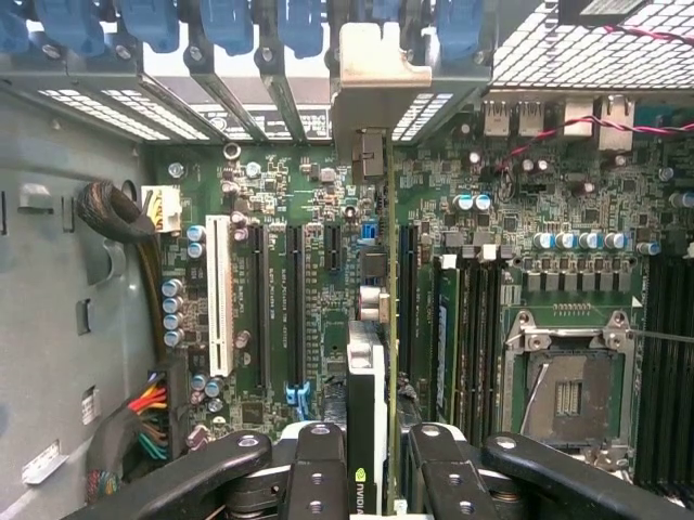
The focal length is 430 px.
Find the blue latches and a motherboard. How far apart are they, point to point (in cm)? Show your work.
Blue latches: pixel (229, 22), depth: about 10.8 cm
Motherboard: pixel (316, 217), depth: about 23.5 cm
Offset across the image: about 3.8 cm
Depth offset = 23.5 - 10.8 = 12.7 cm
Straight-line distance = sqrt(offset across the image^2 + depth offset^2) = sqrt(3.8^2 + 12.7^2) = 13.3 cm
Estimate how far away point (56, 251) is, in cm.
16.1
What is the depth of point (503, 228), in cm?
23.7
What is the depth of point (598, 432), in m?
0.25
